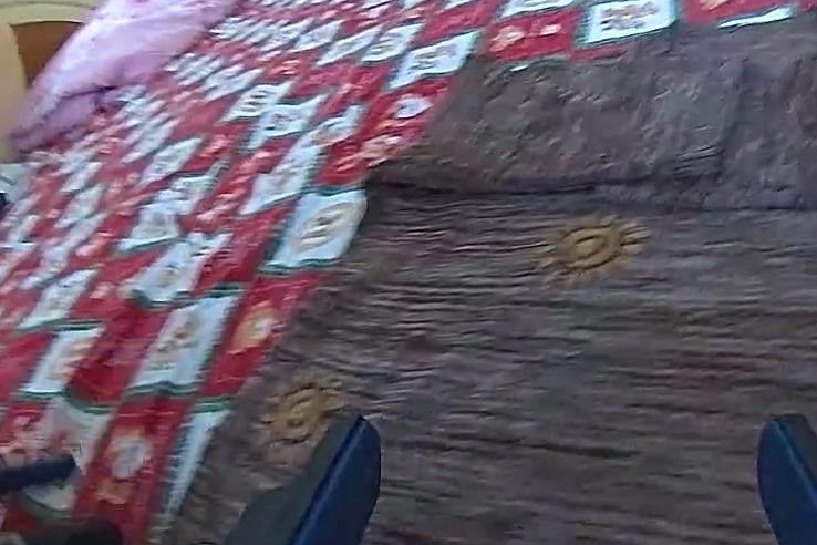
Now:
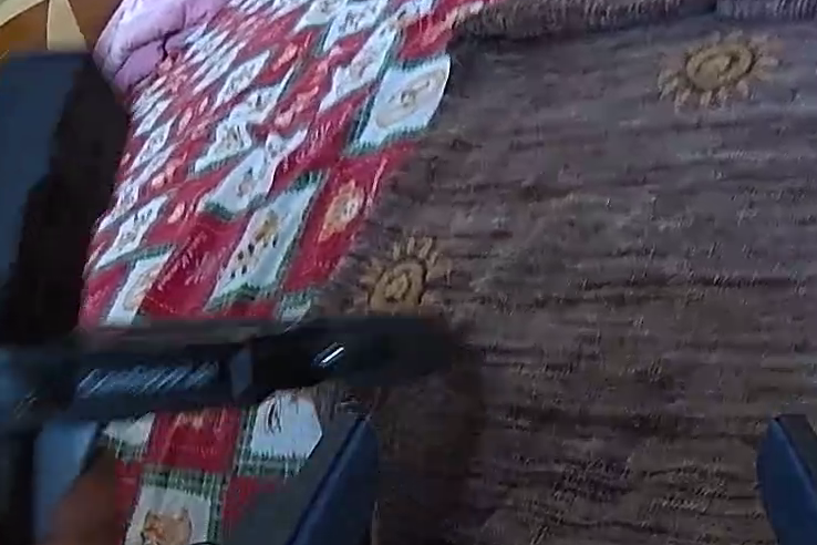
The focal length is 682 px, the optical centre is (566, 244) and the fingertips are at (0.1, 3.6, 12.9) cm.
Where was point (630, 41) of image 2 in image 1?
[519, 209]
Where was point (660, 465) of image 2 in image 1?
out of view
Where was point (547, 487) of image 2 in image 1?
out of view
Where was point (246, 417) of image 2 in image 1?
[160, 503]
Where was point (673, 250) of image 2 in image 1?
[525, 415]
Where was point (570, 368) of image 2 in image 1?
[434, 502]
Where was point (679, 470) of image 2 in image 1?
out of view
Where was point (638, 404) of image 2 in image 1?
[484, 538]
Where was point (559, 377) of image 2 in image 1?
[424, 508]
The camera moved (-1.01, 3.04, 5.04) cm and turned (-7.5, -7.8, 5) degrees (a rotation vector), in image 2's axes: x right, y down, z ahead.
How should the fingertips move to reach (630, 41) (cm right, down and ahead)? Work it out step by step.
Same point in image 1: (519, 209)
Lens distortion: too large to triangulate
Depth ≈ 32.5 cm
Right of the camera ≈ 3.2 cm
Down from the camera ≈ -10.0 cm
Offset = (right, down, depth) - fingertips = (3.2, -10.0, 32.5) - (0.1, 3.6, 12.9) = (3.1, -13.6, 19.6) cm
Between the fingers? no
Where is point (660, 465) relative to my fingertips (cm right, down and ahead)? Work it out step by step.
Same point in image 1: out of view, so can't triangulate
Depth ≈ 17.7 cm
Right of the camera ≈ 2.5 cm
Down from the camera ≈ 6.0 cm
Offset = (right, down, depth) - fingertips = (2.5, 6.0, 17.7) - (0.1, 3.6, 12.9) = (2.4, 2.4, 4.8) cm
Between the fingers? no
